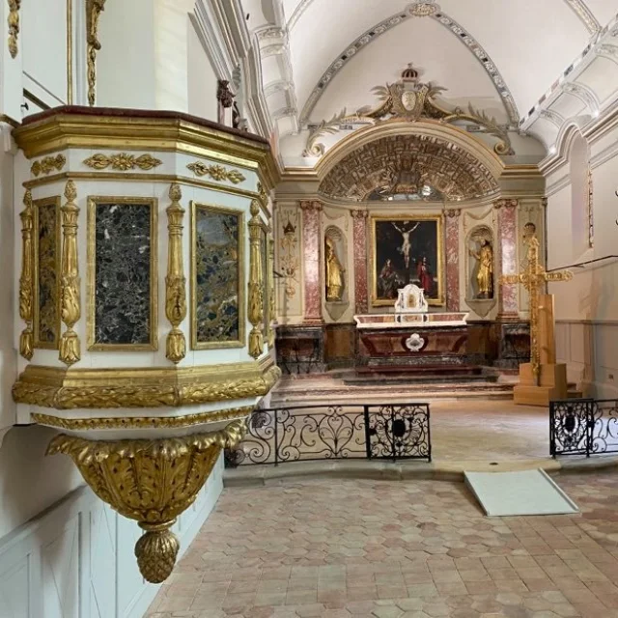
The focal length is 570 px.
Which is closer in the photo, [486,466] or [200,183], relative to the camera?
[200,183]

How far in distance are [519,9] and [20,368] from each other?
10774mm

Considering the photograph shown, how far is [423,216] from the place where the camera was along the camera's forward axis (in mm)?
13516

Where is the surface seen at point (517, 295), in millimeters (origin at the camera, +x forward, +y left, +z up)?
(12578, -4605, 288)

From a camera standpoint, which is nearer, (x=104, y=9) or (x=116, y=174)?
(x=116, y=174)

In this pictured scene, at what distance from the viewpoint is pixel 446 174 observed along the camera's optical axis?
1352cm

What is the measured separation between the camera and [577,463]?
6008mm

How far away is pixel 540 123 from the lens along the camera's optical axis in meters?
11.9

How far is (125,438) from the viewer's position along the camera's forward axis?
2.24 metres

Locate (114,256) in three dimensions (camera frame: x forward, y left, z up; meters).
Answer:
(2.16, 0.74, 0.20)

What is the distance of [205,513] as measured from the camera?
4.94 meters

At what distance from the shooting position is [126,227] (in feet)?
7.13

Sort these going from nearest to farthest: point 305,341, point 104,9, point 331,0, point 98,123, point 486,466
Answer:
point 98,123, point 104,9, point 486,466, point 331,0, point 305,341

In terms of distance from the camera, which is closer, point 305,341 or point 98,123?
point 98,123

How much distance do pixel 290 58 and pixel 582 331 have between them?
7182 mm

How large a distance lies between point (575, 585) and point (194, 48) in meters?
4.99

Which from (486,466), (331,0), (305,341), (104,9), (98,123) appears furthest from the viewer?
(305,341)

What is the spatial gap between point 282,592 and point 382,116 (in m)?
10.9

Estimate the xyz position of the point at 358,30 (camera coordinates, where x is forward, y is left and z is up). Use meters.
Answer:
(11.16, -0.98, 5.47)

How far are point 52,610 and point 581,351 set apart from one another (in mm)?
10119

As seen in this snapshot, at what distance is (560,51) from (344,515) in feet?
30.6

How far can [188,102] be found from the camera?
179 inches

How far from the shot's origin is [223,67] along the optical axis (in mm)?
6148
